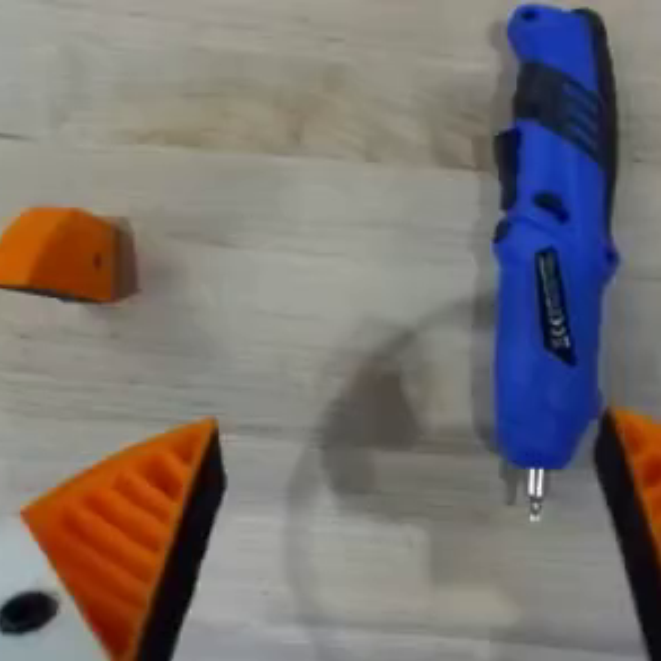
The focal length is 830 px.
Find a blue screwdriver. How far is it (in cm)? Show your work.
Pixel: (553, 249)
Endpoints: (499, 262), (619, 262)
Apparent size = 619 − 499 = 120 px
Physical size ≈ 5.3 cm
Depth = focal length × physical size ÷ apparent size = 830 × 5.3 ÷ 120 = 36.7 cm
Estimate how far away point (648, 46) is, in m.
0.391
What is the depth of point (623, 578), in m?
0.400
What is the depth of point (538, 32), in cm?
35.9
